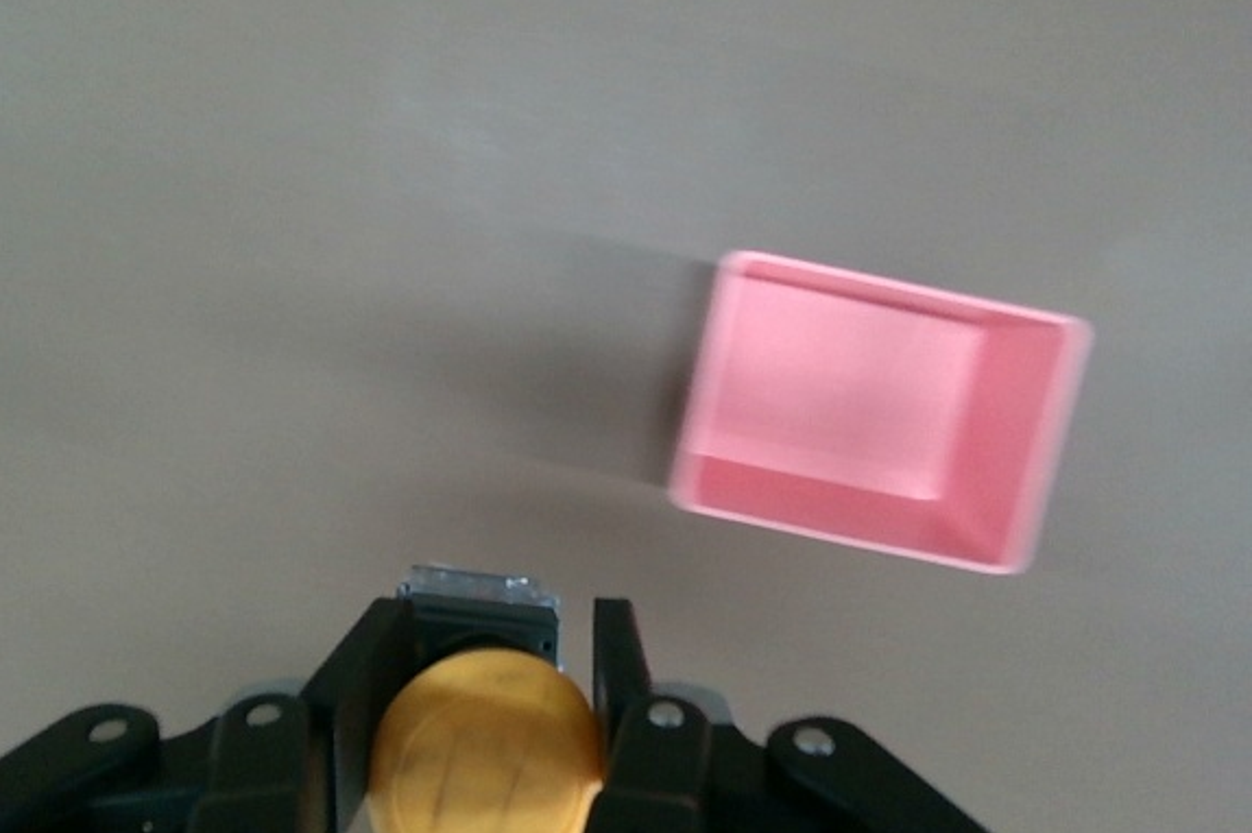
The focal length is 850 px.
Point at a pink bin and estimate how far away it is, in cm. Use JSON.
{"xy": [871, 413], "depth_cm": 40.9}
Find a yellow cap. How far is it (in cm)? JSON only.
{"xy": [489, 746], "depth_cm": 13.4}
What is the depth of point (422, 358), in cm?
41.5
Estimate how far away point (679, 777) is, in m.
0.10
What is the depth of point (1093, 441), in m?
0.41
